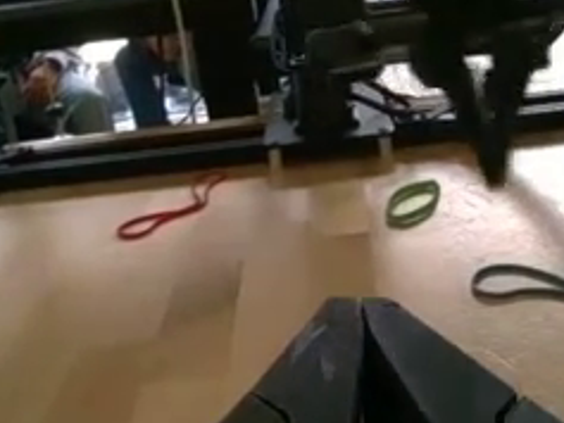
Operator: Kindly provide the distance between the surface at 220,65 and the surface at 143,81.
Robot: 75.6 cm
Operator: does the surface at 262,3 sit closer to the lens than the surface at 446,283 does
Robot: no
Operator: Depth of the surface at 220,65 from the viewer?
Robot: 106.3 cm
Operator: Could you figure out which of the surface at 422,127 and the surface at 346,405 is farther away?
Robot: the surface at 422,127
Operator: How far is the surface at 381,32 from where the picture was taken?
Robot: 40.4 cm
